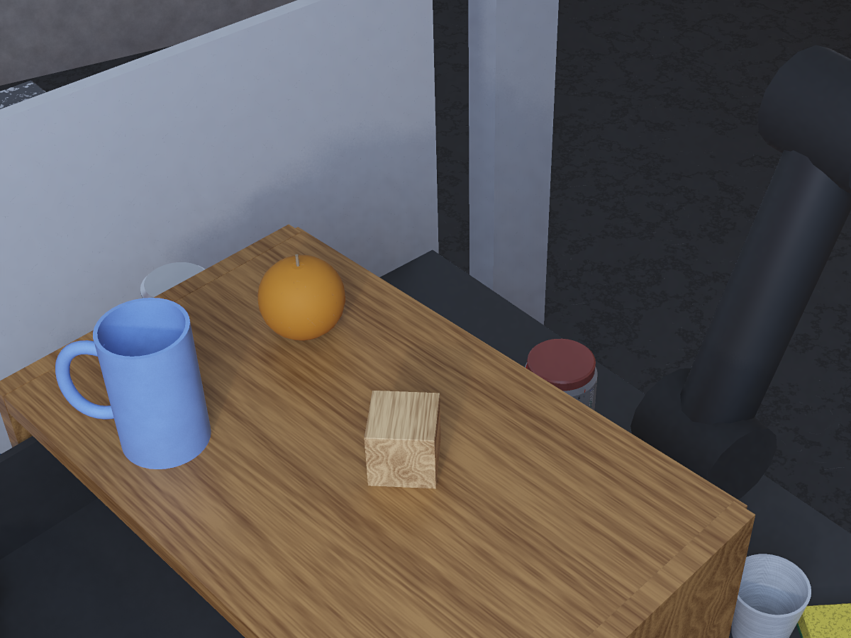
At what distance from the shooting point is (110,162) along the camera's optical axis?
1.371m

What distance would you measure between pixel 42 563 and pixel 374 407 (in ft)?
1.103

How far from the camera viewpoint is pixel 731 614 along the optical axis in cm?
90.4

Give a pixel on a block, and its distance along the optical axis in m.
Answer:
(403, 439), 0.835 m

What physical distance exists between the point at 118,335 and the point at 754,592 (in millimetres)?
748

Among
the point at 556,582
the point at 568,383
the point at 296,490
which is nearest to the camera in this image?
the point at 556,582

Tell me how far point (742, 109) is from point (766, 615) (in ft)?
9.528

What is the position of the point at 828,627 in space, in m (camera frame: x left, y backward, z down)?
(-0.411, -1.248, 0.315)

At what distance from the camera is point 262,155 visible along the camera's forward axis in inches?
59.55

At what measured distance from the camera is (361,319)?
1012mm

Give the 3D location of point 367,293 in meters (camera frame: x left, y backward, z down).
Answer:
(0.049, -1.038, -0.021)

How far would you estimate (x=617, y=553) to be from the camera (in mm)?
815

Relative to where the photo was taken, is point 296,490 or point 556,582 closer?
point 556,582

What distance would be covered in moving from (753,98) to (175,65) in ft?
9.513

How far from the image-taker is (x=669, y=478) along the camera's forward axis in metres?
0.866

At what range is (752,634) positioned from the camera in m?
1.232

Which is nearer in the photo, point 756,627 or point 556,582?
point 556,582

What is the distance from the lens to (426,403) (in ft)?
2.829
